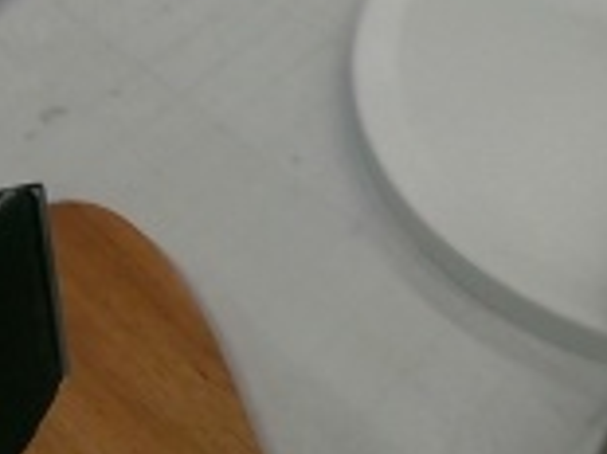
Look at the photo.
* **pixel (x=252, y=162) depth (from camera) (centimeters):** 24.8
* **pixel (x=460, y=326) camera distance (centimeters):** 20.5
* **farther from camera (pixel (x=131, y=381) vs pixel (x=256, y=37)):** pixel (x=256, y=37)
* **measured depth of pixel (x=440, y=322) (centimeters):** 20.6
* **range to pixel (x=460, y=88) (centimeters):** 23.6
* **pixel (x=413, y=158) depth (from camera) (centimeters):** 22.3
